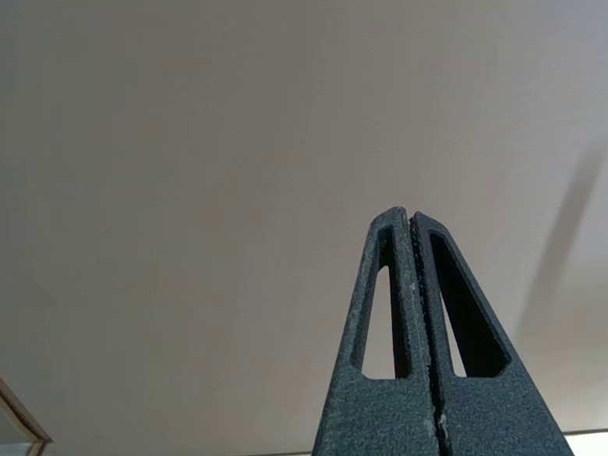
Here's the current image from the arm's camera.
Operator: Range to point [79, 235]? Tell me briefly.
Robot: Measured from the camera, point [79, 235] is 541 mm away.
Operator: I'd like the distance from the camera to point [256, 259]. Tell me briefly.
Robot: The camera depth at point [256, 259] is 554 mm.
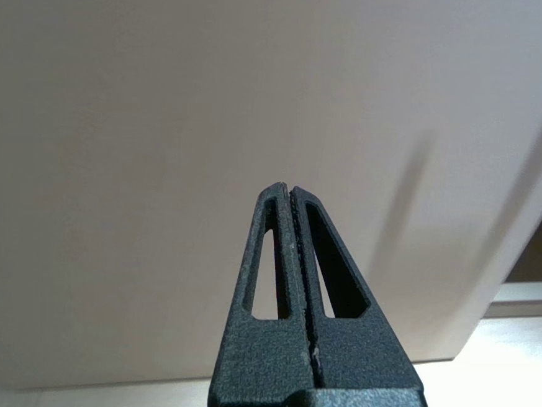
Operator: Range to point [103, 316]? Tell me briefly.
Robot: Measured from the camera, point [103, 316] is 647 mm away.
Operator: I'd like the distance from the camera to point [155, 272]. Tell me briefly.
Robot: The camera depth at point [155, 272] is 594 mm.
